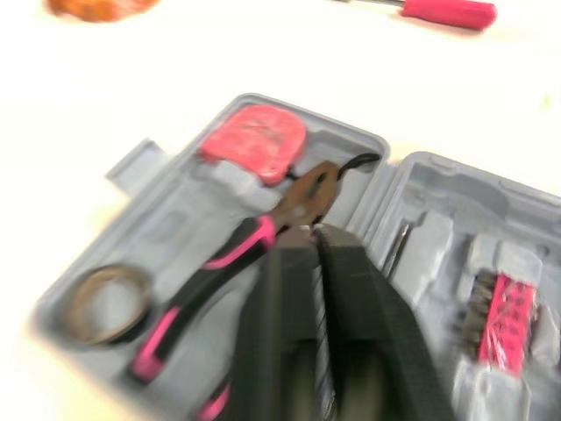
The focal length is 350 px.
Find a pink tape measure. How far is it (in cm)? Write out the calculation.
Position in the image: (255, 141)
Endpoints: (220, 125), (298, 157)
Apparent size = √((298 − 220)² + (157 − 125)²) = 84 px
Physical size ≈ 5.9 cm
Distance from the camera = focal length × physical size ÷ apparent size = 350 × 5.9 ÷ 84 = 24.6 cm
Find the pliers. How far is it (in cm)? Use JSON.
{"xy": [264, 231], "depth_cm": 18.9}
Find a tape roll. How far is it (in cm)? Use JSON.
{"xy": [106, 303], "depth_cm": 17.5}
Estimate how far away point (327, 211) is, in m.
0.199
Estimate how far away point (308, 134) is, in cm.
23.9
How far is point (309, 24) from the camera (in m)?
0.349
